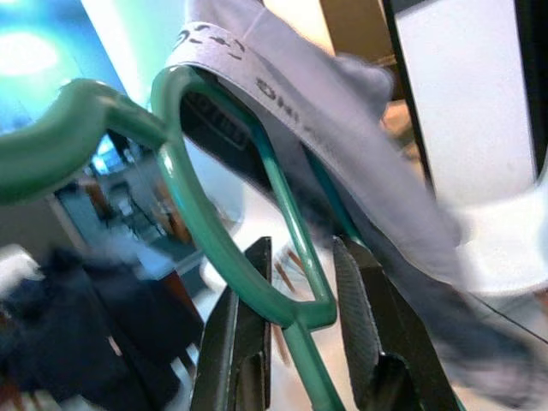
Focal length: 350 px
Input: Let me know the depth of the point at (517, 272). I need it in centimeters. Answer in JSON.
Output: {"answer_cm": 74.2}
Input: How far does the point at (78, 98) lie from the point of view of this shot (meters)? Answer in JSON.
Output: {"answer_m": 0.073}
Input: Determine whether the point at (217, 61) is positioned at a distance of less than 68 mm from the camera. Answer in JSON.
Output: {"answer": false}
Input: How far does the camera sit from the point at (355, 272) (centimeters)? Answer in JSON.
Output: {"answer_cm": 8.7}
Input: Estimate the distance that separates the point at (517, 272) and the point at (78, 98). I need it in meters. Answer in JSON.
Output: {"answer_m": 0.893}
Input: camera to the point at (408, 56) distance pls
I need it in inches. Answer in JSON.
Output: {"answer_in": 42.4}
